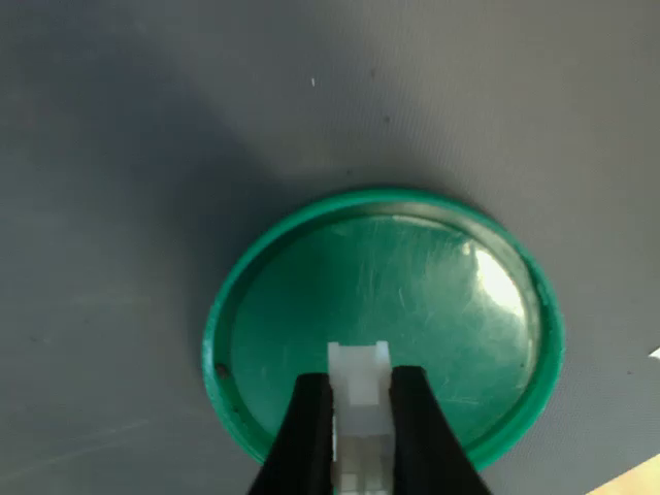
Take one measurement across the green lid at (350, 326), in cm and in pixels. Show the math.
Actual size ~ 8.8 cm
Opposite edges: (206, 321), (564, 334)
Apparent size = sqrt((564 - 206)**2 + (334 - 321)**2) = 358 px
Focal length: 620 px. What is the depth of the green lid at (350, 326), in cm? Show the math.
Distance from the camera = focal length * actual size / apparent size = 620 * 8.8 / 358 = 15.2 cm
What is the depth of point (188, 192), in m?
0.142
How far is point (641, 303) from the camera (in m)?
0.159
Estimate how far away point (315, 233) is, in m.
0.144
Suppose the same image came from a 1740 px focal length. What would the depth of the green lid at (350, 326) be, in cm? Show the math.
Distance from the camera = focal length * actual size / apparent size = 1740 * 8.8 / 358 = 42.8 cm
